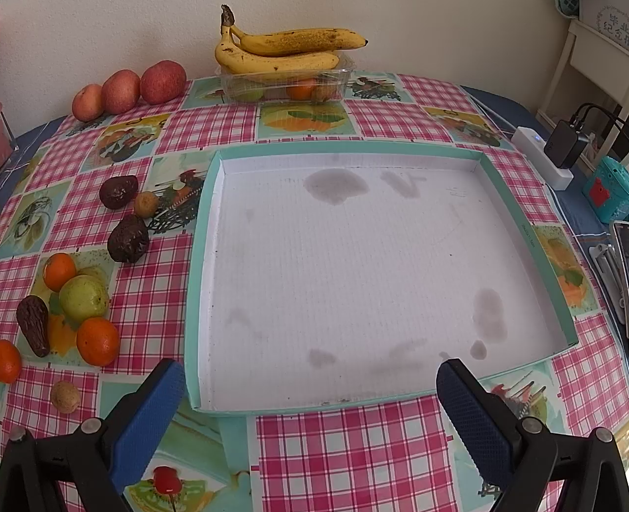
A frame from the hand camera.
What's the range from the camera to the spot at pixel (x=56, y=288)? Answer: 0.193 m.
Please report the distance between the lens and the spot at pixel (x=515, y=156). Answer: 0.342 m.
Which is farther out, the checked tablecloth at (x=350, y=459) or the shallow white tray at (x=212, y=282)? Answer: The shallow white tray.
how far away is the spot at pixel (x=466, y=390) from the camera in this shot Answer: 0.077 m.
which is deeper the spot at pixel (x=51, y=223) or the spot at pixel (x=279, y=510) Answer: The spot at pixel (x=51, y=223).
